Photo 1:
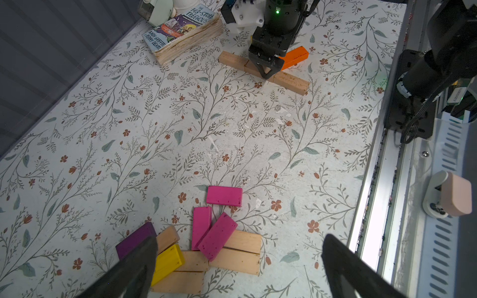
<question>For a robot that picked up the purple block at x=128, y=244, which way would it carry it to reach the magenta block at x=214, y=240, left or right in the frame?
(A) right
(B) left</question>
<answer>A</answer>
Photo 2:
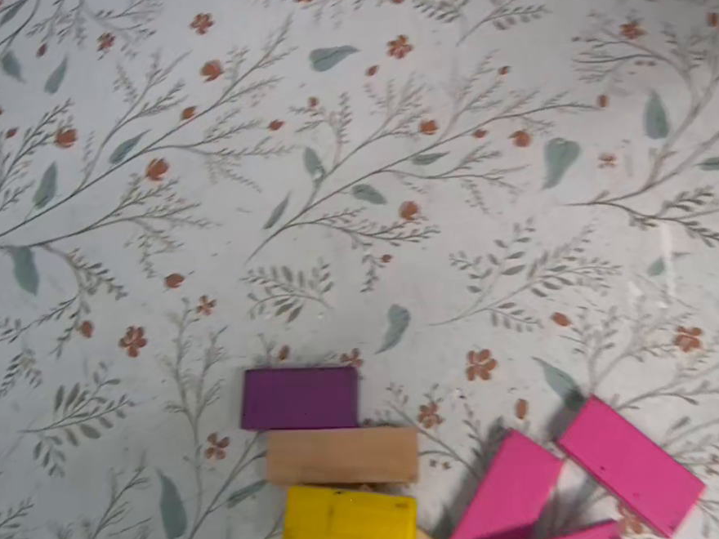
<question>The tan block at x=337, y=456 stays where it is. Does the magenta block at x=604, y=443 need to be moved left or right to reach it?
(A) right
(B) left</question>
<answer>B</answer>
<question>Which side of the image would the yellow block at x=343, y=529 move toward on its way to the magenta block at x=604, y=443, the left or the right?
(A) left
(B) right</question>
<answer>B</answer>
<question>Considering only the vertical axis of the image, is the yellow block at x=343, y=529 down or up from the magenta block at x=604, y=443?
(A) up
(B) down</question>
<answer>B</answer>
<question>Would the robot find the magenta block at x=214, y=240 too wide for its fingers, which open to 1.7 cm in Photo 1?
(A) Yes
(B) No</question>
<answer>A</answer>
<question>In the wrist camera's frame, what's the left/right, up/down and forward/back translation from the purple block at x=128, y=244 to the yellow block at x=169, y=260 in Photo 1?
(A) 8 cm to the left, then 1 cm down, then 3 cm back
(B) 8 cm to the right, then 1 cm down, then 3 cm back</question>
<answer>B</answer>
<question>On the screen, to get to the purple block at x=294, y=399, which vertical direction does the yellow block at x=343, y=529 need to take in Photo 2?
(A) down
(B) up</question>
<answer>B</answer>
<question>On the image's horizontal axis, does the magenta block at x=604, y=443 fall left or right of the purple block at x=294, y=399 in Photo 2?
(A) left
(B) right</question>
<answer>B</answer>
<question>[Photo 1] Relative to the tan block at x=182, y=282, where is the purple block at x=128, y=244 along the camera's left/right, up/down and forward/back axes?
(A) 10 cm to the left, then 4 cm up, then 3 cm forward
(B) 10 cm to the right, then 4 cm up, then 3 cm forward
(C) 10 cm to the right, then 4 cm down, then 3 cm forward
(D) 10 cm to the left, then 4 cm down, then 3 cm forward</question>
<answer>A</answer>
